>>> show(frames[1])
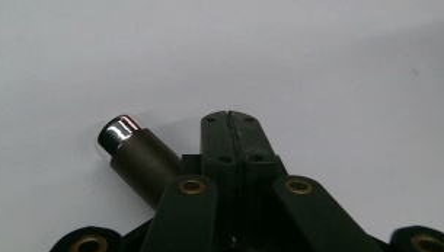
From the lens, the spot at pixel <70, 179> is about 0.12 metres away.
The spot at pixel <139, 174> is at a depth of 0.10 metres.
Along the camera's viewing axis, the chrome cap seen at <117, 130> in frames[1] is 0.11 metres out.
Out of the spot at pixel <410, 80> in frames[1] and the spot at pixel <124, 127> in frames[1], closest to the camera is the spot at pixel <124, 127> in frames[1].
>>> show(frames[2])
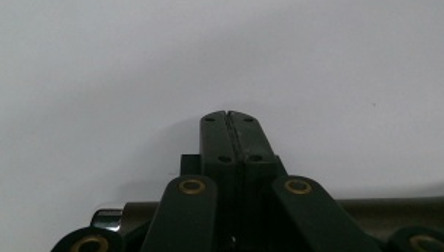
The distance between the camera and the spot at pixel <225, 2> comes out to 0.14 metres.
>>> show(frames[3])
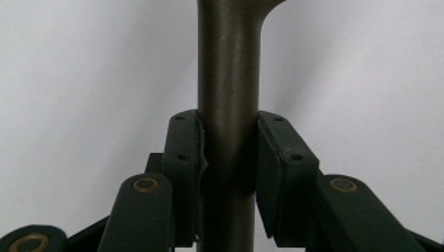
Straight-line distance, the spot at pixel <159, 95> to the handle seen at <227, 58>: 0.09 metres.
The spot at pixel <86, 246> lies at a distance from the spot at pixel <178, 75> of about 0.11 metres.
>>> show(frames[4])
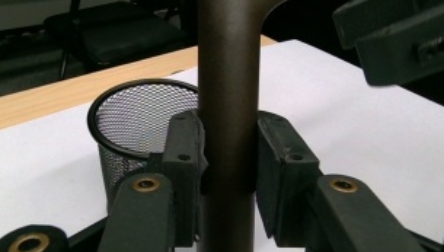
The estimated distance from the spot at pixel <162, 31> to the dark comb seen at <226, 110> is 1.10 metres.
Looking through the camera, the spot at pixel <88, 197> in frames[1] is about 0.12 metres away.
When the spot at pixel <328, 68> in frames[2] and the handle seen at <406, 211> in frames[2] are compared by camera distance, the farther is the spot at pixel <328, 68> in frames[2].
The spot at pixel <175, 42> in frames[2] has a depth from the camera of 0.13 metres.
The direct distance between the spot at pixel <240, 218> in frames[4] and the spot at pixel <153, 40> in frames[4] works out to 1.06 metres.
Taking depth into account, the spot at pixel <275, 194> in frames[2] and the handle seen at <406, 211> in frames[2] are 0.04 metres apart.
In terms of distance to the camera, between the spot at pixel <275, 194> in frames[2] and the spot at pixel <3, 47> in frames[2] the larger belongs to the spot at pixel <3, 47> in frames[2].
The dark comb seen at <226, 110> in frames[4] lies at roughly 0.08 metres from the camera.
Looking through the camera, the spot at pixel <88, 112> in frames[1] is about 0.13 metres away.
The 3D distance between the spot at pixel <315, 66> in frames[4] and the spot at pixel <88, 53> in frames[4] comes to 0.71 metres.
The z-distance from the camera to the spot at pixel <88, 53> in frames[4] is 0.95 metres.
